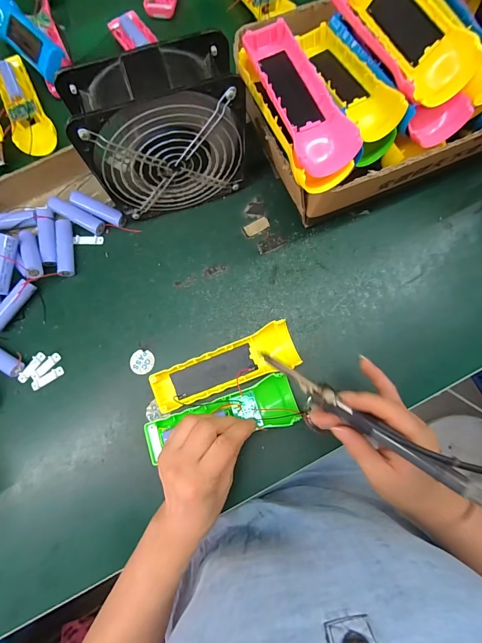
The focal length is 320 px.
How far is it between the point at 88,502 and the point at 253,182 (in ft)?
1.328

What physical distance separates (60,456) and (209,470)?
0.192m

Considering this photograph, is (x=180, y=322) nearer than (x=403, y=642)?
No

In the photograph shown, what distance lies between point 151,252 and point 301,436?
271 mm

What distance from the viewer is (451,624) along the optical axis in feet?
0.559

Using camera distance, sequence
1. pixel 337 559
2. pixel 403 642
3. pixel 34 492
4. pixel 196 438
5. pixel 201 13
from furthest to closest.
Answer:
pixel 201 13 → pixel 34 492 → pixel 196 438 → pixel 337 559 → pixel 403 642

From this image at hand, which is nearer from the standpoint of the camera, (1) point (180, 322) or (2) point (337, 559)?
(2) point (337, 559)

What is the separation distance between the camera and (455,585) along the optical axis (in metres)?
0.188

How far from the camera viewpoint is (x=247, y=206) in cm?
38.6

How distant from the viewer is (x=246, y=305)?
0.365m

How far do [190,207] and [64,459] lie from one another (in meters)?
0.318

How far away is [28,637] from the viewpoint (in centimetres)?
68.1

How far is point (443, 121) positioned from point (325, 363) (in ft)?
0.862

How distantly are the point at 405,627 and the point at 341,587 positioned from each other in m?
0.036

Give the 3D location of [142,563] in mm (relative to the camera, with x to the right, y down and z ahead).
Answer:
(-86, 212, 277)

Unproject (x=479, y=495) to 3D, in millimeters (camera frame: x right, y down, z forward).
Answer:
(157, 114, 208)

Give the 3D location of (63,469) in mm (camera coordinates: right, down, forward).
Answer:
(-189, 157, 337)

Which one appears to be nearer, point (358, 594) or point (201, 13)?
point (358, 594)

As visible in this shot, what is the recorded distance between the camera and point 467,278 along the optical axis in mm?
362

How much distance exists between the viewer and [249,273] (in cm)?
37.2

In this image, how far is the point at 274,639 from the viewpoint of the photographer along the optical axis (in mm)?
177

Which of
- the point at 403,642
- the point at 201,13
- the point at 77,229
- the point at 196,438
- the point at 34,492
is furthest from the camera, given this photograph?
the point at 201,13

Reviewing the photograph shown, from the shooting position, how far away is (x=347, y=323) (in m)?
0.357
